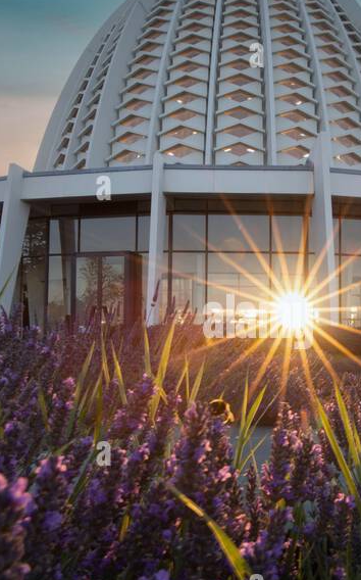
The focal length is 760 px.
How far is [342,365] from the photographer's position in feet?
28.4

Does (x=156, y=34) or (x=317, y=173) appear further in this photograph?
(x=156, y=34)

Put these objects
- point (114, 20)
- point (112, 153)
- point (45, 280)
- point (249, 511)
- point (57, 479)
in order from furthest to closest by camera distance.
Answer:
point (114, 20) → point (112, 153) → point (45, 280) → point (249, 511) → point (57, 479)

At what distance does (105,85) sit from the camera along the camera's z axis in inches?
1694

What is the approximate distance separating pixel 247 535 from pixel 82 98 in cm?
4835

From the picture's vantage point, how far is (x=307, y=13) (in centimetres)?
4745

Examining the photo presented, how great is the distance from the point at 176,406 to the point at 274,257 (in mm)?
29174

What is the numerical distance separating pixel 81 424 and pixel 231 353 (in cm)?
605

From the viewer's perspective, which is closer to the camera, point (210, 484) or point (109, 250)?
point (210, 484)

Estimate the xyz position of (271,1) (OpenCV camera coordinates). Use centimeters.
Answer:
(573, -1755, 4856)

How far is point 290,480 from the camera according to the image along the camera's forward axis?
1896 millimetres

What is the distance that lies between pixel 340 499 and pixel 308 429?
426 mm

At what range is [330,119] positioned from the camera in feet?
132

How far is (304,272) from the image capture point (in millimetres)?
28694

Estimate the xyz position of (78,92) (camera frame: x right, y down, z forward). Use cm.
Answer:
(-630, -1228, 5057)

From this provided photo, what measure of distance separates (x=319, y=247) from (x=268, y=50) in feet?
60.1

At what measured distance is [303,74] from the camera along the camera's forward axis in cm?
4201

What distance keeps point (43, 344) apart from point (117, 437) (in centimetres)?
261

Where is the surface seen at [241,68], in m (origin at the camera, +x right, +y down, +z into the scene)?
(3.34, -11.66, 41.92)

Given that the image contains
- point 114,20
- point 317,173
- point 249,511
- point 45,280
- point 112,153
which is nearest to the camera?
point 249,511

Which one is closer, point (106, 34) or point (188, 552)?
point (188, 552)

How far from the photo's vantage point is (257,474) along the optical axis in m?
2.32

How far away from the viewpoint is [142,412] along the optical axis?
2.01 meters
